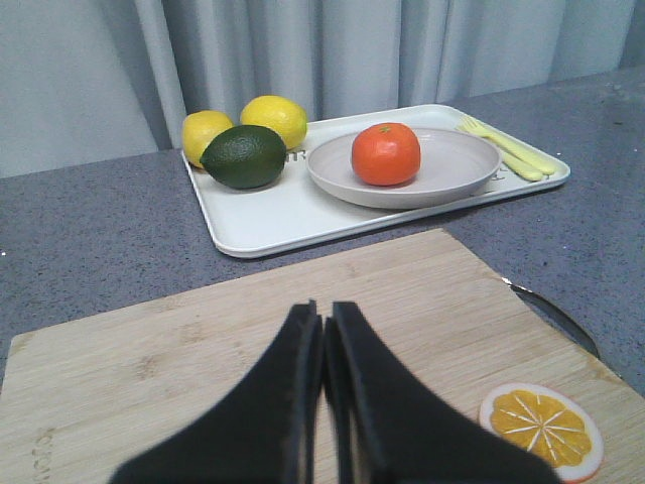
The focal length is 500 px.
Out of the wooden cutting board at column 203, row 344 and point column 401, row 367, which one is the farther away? The wooden cutting board at column 203, row 344.
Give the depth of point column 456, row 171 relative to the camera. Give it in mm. 543 millimeters.
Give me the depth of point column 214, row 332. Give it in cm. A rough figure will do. 32 centimeters.
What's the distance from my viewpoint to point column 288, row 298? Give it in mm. 347 millimeters.
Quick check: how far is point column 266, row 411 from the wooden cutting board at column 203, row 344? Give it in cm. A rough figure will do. 26 centimeters.
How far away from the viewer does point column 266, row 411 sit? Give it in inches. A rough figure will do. 3 inches.
